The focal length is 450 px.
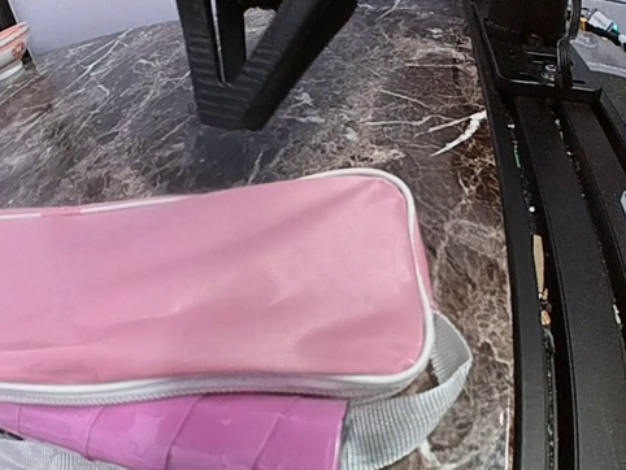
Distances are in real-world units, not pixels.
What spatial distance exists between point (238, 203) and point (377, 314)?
0.07 meters

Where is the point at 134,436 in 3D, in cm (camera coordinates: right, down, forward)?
(-4.5, 5.1, 9.9)

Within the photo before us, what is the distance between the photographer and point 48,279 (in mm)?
153

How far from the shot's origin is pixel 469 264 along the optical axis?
15.8 centimetres

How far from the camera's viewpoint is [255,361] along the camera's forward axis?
4.11 inches

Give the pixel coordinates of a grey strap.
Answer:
(408,420)

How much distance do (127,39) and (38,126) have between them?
20.8 centimetres

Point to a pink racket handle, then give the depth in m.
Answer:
(200, 432), 0.096 m

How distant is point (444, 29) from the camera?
34.3 cm

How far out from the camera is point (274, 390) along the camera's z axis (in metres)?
0.10

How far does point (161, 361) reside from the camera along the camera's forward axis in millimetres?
109

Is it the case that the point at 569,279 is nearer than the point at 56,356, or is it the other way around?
the point at 56,356

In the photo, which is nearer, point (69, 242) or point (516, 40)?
point (69, 242)

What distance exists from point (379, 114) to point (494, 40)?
13.1 centimetres

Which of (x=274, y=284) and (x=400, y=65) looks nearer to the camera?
(x=274, y=284)

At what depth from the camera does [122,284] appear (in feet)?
0.47

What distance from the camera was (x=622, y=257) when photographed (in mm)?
148

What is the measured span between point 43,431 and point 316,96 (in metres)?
0.23

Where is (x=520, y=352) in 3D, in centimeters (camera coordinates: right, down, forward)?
(6.7, 3.7, 12.9)
